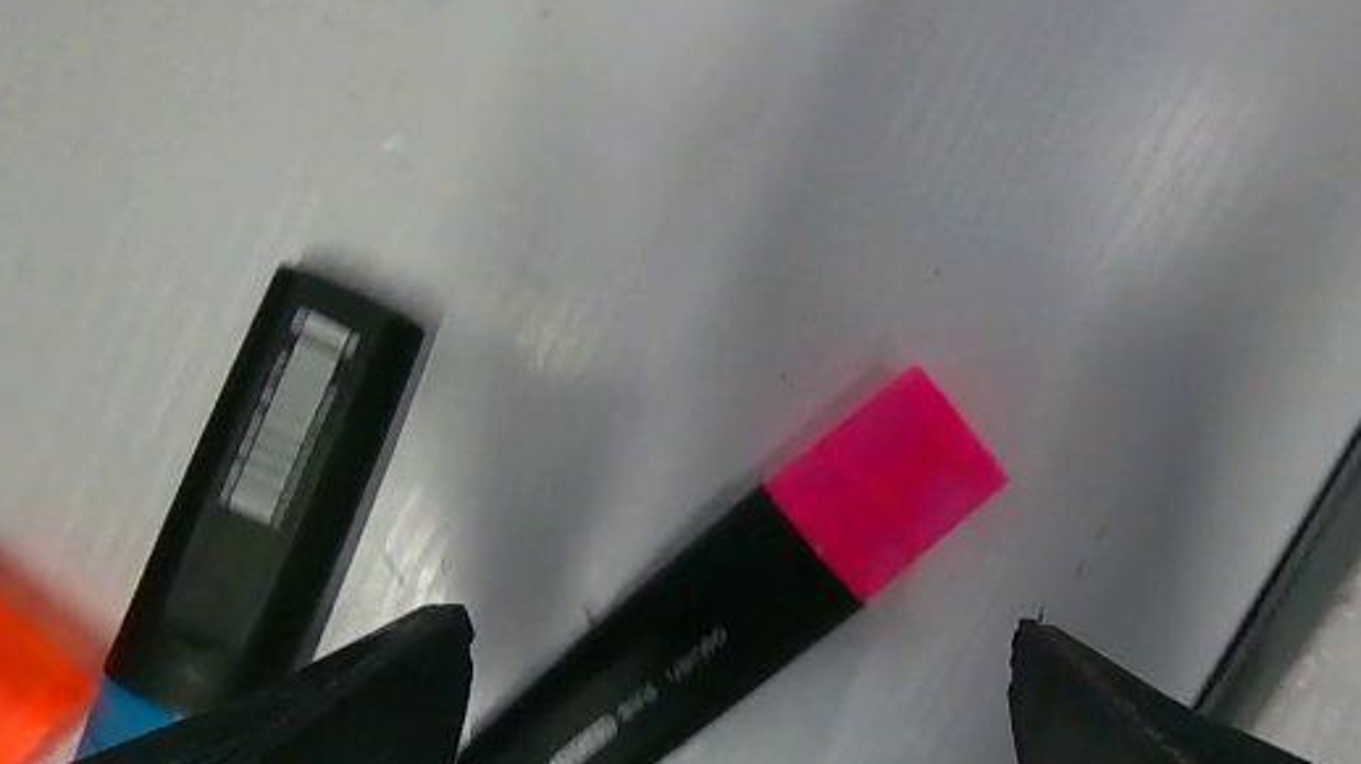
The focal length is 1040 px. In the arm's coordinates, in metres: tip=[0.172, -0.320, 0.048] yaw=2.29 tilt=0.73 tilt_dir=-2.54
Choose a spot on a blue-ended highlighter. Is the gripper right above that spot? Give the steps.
Blue-ended highlighter: pixel (224, 620)
Going straight down, the gripper lands at: (726, 610)
Offset right in the picture ≈ -0.079 m
Offset up in the picture ≈ -0.001 m
Picture right, in the arm's axes = (cos(yaw), sin(yaw)) = (cos(2.29), sin(2.29)) = (-0.659, 0.752)
Picture up, in the arm's axes = (-sin(yaw), cos(yaw)) = (-0.752, -0.659)
Move = offset right · picture right + offset up · picture up = -0.079 · (-0.659, 0.752) + (-0.001) · (-0.752, -0.659) = (0.053, -0.059) m
Goal = tip + move = (0.172, -0.320) + (0.053, -0.059) = (0.225, -0.379) m
Distance to move = √(0.053² + (-0.059)²) = 0.079 m
Lined up (within 0.02 m)? 0.079 ≥ 0.02, so no
